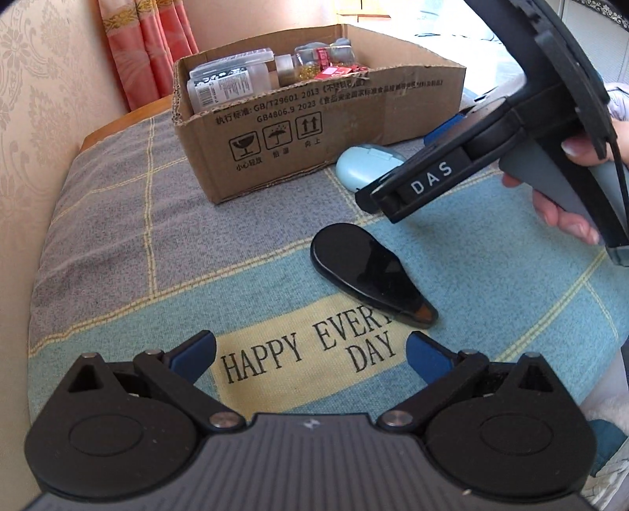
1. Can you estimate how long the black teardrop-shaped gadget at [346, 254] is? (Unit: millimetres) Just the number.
88
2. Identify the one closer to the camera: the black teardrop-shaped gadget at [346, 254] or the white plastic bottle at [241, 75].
black teardrop-shaped gadget
